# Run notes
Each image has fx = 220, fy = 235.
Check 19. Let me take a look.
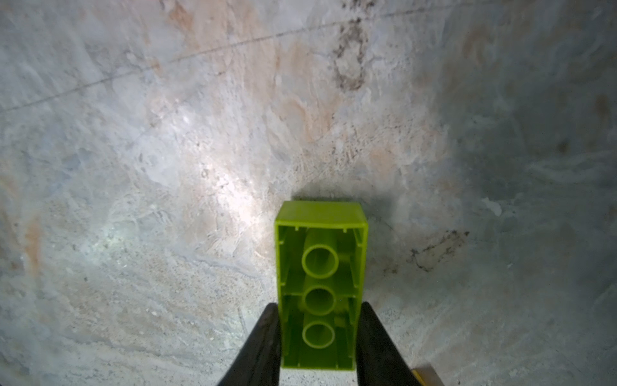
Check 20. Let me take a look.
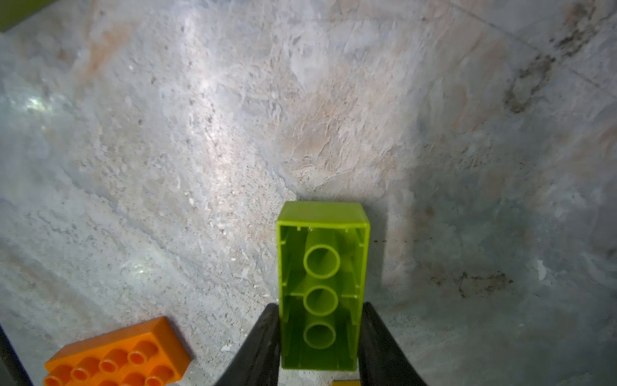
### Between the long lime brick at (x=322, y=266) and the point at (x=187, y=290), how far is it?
~0.078 meters

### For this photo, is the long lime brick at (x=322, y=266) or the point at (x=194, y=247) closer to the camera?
The long lime brick at (x=322, y=266)

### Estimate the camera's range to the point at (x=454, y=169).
~0.097 meters

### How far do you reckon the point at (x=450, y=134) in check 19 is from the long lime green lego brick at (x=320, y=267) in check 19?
~0.072 meters

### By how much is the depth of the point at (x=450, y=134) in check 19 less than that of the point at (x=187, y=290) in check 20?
0.025 meters

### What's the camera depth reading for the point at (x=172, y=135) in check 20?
~0.093 meters

